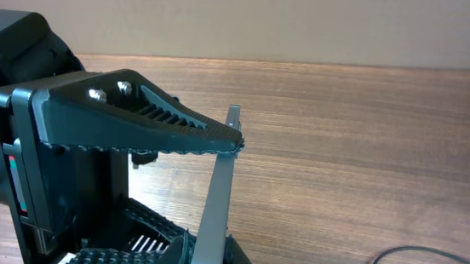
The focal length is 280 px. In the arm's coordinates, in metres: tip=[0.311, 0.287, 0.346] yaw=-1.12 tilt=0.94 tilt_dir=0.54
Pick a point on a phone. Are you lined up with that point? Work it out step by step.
Phone: at (220, 183)
Going straight down, the gripper lands at: (204, 249)
Error right in the picture ~ 0.006 m
Error up in the picture ~ 0.022 m
Picture right, in the arm's axes = (cos(yaw), sin(yaw)) = (cos(-1.12), sin(-1.12)) = (0.436, -0.900)
Picture up, in the arm's axes = (-sin(yaw), cos(yaw)) = (0.900, 0.436)
Move = error right * picture right + error up * picture up = 0.006 * (0.436, -0.900) + 0.022 * (0.900, 0.436) = (0.022, 0.004) m
New position = tip + move = (0.311, 0.287) + (0.022, 0.004) = (0.333, 0.291) m
Length of the move = sqrt(0.022**2 + 0.004**2) = 0.022 m
Lined up (within 0.02 m)? 0.022 >= 0.02, so no
